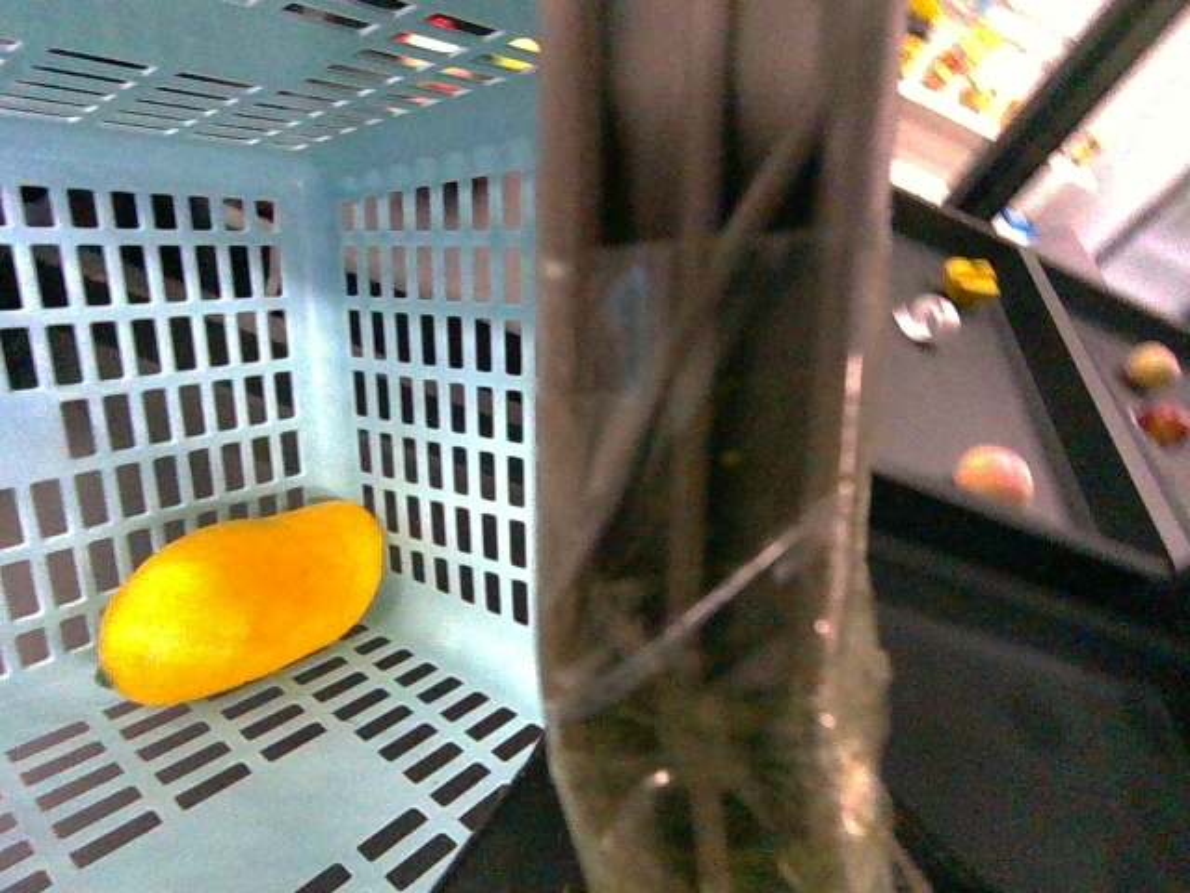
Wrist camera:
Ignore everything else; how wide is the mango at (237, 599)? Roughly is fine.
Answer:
0.06 metres
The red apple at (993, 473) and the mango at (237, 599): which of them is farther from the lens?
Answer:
the red apple
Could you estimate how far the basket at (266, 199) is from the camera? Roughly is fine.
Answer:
0.30 metres
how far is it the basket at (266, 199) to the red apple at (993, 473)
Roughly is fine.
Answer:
0.85 metres
